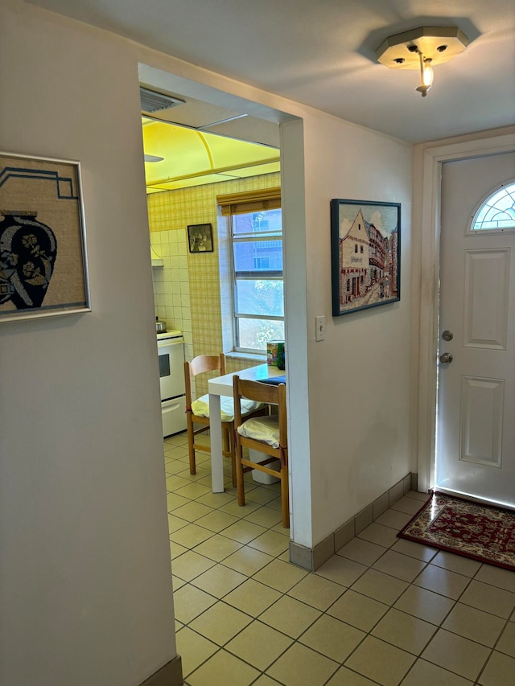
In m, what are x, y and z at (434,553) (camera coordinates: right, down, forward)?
(0.91, 1.08, 2.70)

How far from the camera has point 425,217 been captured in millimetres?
3174

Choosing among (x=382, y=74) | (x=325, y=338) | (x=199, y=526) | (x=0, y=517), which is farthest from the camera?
(x=199, y=526)

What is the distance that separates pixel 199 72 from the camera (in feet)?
5.89

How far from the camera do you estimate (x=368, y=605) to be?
233 centimetres

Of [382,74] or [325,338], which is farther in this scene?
[325,338]

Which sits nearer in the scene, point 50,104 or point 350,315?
point 50,104

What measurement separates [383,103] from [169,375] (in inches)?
121

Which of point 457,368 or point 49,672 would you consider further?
point 457,368

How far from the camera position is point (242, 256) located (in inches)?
177

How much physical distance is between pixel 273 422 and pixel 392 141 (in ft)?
5.93

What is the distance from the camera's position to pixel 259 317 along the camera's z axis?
4453mm

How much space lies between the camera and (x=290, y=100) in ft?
7.23

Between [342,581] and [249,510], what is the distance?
0.89 m

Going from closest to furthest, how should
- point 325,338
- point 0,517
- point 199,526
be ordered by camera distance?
point 0,517 → point 325,338 → point 199,526

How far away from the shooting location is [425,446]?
11.1ft

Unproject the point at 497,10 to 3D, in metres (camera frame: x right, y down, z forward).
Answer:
(0.66, -0.91, 1.45)

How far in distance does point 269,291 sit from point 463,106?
88.2 inches

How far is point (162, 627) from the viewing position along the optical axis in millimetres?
1828

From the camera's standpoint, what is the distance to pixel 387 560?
2.65m

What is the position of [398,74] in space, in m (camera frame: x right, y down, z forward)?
(0.51, -0.97, 1.91)

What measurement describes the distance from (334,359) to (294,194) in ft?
2.70

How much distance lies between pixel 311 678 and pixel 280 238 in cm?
312
